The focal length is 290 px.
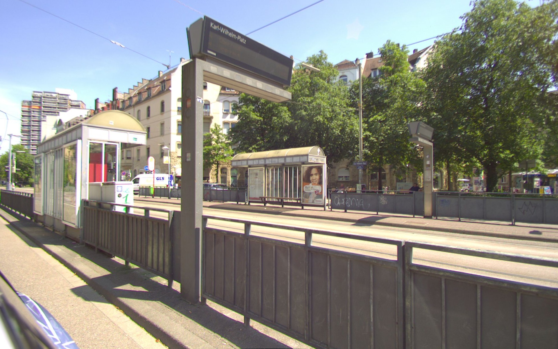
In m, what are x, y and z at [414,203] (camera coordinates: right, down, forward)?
(5.20, 1.07, 10.81)

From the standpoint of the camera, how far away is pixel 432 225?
28.8 ft

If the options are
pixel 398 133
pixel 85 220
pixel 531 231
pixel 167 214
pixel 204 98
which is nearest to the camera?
pixel 204 98

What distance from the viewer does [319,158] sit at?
42.8ft

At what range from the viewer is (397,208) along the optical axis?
11231 mm

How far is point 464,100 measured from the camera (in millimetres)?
18533

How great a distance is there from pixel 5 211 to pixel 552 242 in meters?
21.2

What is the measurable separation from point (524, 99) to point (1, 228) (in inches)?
980

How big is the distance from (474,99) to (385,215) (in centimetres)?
1096

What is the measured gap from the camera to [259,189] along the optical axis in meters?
16.2

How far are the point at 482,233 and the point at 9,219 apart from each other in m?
16.3

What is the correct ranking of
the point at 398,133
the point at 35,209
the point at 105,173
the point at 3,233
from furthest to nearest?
1. the point at 398,133
2. the point at 35,209
3. the point at 3,233
4. the point at 105,173

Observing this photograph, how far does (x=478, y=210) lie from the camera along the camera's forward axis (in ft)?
31.0

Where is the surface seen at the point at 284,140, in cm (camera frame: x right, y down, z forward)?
(90, -287, 2563)

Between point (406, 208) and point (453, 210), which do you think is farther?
point (406, 208)

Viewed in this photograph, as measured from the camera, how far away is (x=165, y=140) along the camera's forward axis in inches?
1764

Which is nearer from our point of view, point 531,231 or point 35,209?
point 531,231

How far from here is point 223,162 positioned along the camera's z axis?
40504 mm

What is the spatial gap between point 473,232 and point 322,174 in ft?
21.5

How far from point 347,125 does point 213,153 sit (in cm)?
2774

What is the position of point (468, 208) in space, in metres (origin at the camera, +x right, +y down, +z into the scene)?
(6.47, 1.11, 9.67)

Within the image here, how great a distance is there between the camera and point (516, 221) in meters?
8.83

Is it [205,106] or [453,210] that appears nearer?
[205,106]
